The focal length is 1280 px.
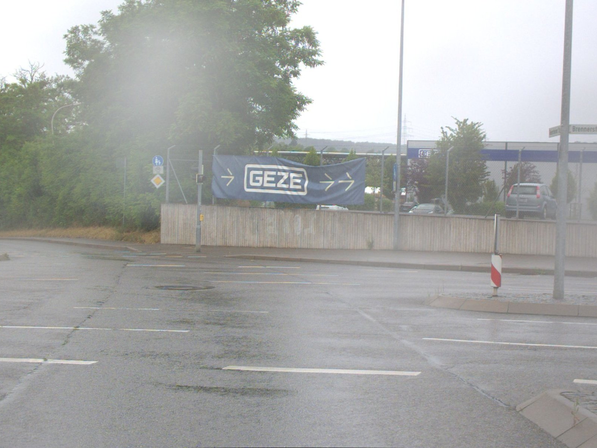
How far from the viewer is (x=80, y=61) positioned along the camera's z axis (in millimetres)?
67008

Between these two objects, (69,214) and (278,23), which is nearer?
(278,23)

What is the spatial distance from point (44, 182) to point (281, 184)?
1542 inches

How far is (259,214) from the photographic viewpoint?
144ft

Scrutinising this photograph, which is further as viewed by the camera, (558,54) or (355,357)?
(558,54)

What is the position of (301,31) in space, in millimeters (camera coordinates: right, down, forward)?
(126, -7651, 51111)

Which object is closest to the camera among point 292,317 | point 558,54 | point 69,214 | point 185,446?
point 185,446

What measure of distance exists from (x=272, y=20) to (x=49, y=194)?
3166 centimetres

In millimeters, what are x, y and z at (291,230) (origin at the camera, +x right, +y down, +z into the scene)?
(-248, 228, 42985)

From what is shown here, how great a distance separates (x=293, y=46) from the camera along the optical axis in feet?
164

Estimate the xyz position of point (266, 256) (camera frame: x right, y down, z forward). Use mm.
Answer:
(-922, 941, 37248)

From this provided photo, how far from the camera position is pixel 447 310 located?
19055mm

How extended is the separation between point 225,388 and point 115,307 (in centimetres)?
871

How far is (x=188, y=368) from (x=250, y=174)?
32549mm

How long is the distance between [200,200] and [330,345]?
1366 inches

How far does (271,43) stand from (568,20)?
3100cm

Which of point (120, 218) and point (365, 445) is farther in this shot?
point (120, 218)

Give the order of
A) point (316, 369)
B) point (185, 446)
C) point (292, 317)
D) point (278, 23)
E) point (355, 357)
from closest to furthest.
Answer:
1. point (185, 446)
2. point (316, 369)
3. point (355, 357)
4. point (292, 317)
5. point (278, 23)

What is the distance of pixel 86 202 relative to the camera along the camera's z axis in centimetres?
6937

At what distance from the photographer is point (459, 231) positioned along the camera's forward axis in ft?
126

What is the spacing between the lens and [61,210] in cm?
7364

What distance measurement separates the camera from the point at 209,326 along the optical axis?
16.3 metres

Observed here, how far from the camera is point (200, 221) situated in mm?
46003
